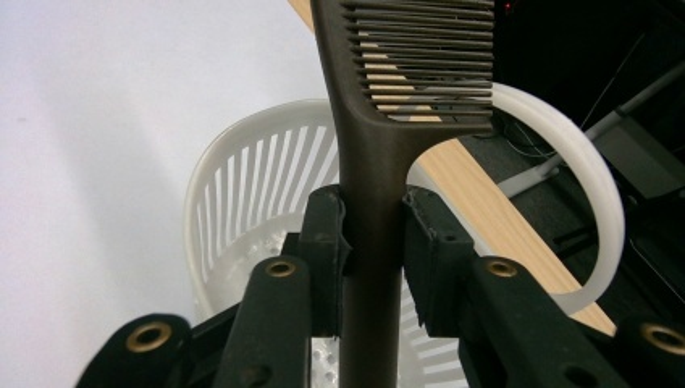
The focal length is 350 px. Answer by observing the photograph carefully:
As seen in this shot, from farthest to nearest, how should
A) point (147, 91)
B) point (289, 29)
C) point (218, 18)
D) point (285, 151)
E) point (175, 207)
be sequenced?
point (289, 29), point (218, 18), point (147, 91), point (175, 207), point (285, 151)

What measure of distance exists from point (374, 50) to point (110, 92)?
0.708 feet

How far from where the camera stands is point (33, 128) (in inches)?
7.58

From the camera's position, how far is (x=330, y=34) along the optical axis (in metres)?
0.075

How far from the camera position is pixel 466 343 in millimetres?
70

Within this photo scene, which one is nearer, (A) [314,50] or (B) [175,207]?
(B) [175,207]

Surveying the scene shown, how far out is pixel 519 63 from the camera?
4.823ft

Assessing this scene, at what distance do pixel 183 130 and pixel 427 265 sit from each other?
0.661ft

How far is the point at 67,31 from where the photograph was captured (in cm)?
23.7

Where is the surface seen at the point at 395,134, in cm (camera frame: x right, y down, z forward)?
(1.2, -1.3, 7.8)

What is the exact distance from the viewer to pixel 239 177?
0.146 meters

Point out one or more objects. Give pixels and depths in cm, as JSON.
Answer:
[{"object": "dark comb", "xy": [378, 160], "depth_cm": 8.0}]

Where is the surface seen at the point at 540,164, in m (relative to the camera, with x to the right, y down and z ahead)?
(0.846, -0.125, 1.490)

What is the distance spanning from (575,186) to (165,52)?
1.728 meters

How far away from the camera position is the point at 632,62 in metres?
1.238

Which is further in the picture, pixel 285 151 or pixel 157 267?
pixel 157 267

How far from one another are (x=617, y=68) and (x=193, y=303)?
1.642 meters

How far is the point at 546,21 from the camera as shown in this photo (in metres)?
1.345
